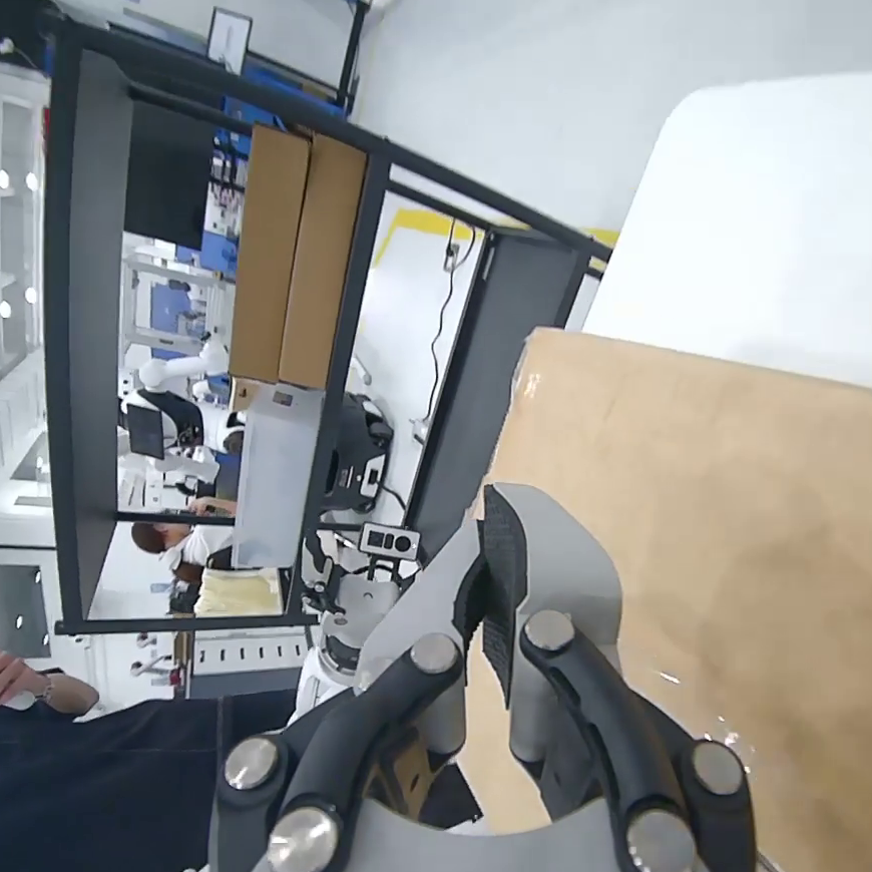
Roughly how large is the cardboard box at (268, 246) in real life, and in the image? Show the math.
Physical span ≈ 28.6 cm
Endpoints: (252, 379), (283, 132)
Apparent span = √((283 − 252)² + (379 − 132)²) = 249 px
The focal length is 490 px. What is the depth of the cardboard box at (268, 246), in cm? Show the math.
Distance = focal length × physical span ÷ apparent span = 490 × 28.6 ÷ 249 = 56.3 cm
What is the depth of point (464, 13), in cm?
180.4
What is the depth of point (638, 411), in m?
0.177
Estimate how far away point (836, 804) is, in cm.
11.6
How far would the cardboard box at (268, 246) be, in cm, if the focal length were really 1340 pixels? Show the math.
Distance = focal length × physical span ÷ apparent span = 1340 × 28.6 ÷ 249 = 153.9 cm
